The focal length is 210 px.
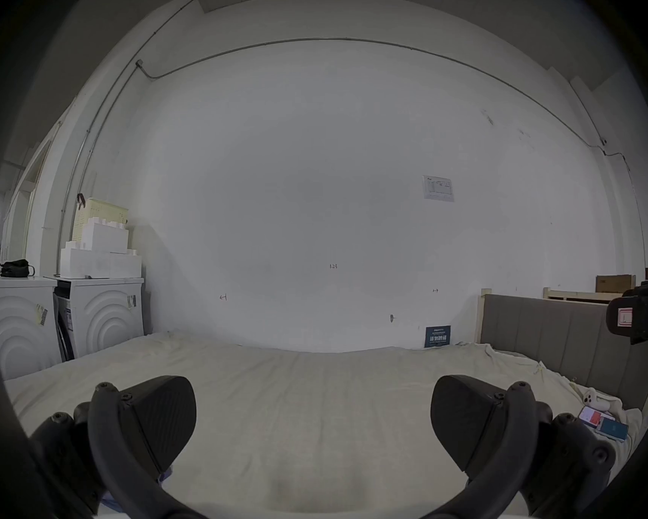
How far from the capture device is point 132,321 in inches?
36.82

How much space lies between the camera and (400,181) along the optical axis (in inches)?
47.69

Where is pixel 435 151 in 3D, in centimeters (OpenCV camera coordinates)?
(76.3, -74.3, 122.4)

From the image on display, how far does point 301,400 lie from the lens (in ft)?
1.872

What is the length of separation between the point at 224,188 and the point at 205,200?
15.1cm

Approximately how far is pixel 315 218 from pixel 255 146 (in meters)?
0.655

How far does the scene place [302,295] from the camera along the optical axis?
1.162m

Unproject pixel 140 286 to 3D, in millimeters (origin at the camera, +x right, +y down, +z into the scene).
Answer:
(-1194, 157, 1044)

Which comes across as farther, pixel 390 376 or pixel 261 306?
pixel 261 306

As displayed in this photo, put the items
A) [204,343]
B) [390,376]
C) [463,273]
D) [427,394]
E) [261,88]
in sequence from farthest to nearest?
[261,88] > [463,273] > [204,343] > [390,376] > [427,394]

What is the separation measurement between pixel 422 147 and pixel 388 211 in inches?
21.97

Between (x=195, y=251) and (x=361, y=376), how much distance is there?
1.183 metres

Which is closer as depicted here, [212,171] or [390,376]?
[390,376]

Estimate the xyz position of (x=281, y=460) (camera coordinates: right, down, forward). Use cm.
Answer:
(-8.4, 42.0, 30.9)

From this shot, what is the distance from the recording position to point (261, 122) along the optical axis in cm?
126.1

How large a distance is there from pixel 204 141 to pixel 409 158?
56.46 inches

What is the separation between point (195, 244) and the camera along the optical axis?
119.9 centimetres

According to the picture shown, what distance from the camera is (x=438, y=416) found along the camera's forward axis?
0.070 metres

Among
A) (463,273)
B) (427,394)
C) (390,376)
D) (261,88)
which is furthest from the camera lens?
(261,88)

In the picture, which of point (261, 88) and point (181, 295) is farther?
point (261, 88)

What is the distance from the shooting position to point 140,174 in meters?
1.258

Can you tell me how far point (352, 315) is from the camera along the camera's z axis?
3.768 ft

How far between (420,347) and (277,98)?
1951 millimetres
